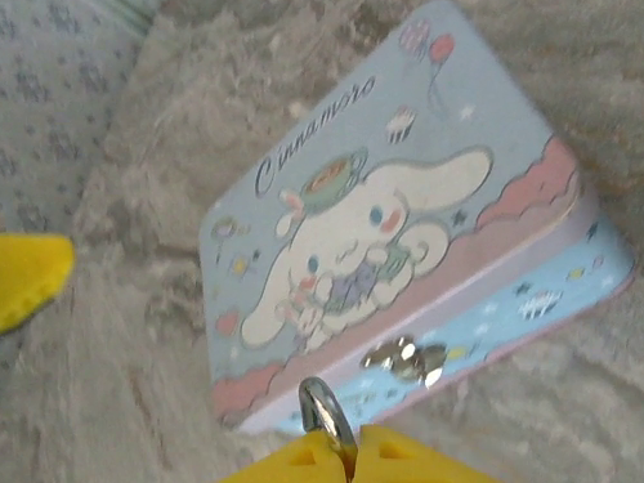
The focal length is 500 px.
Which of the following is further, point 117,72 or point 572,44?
point 117,72

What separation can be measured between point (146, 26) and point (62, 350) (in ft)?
1.754

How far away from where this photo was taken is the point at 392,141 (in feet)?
0.664

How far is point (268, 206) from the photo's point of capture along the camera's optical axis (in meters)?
0.246

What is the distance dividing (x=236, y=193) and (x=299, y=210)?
0.188 ft

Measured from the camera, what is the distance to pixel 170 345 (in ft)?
1.338

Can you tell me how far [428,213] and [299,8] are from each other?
1.181 feet

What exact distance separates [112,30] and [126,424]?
2.118 ft

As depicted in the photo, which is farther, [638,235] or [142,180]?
[142,180]

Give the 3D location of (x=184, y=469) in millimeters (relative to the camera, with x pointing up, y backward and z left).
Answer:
(-155, -337, 93)

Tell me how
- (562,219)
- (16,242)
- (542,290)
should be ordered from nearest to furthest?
(562,219)
(542,290)
(16,242)

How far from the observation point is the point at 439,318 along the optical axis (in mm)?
171

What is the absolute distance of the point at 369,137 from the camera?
0.213 m

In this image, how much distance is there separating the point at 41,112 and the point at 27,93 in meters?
0.029

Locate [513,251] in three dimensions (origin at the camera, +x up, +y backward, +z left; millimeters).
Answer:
(-3, -151, -58)

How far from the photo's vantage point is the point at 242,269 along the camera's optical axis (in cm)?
24.2

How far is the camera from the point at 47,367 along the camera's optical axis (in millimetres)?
576

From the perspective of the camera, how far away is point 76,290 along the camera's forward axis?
1.960ft

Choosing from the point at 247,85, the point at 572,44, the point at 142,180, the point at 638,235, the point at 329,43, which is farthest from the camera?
the point at 142,180

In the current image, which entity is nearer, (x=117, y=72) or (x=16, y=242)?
(x=16, y=242)

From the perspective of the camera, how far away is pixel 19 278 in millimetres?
281

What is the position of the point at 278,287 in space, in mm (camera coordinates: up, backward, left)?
(-20, -219, 18)

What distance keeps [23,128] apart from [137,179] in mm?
259
